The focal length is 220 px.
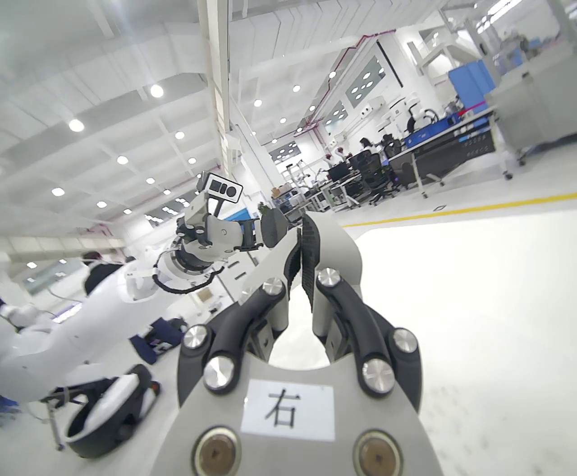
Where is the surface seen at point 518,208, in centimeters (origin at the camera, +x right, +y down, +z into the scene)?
(173.4, -12.8, 157.3)

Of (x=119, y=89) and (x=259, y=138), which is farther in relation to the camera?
(x=259, y=138)

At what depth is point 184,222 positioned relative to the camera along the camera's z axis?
0.935 ft

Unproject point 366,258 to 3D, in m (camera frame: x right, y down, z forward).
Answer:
(0.182, 0.083, 0.536)

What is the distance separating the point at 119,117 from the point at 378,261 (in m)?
4.523

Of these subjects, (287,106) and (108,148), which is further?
(287,106)

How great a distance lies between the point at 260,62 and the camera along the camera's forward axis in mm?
3806

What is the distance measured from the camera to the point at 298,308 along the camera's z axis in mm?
505

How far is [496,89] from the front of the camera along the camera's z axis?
89.91 inches

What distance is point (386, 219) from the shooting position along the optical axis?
323.7 cm

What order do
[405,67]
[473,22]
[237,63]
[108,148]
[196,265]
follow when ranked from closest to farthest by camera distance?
[196,265] < [473,22] < [237,63] < [108,148] < [405,67]

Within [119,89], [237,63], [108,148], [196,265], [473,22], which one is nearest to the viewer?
[196,265]

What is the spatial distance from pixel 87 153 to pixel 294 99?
16.499 feet

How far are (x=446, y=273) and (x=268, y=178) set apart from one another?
5.716 metres

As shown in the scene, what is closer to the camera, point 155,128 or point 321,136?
point 155,128

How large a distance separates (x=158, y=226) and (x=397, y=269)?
23.299 ft

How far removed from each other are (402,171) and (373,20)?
2930mm

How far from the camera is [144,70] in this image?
9.067 ft

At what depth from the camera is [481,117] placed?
2217 mm

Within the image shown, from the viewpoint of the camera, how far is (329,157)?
6.496m

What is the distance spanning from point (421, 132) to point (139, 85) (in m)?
3.985

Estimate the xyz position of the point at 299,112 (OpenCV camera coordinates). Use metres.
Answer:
(0.187, -3.425, 6.491)

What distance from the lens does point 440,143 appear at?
107.18 inches
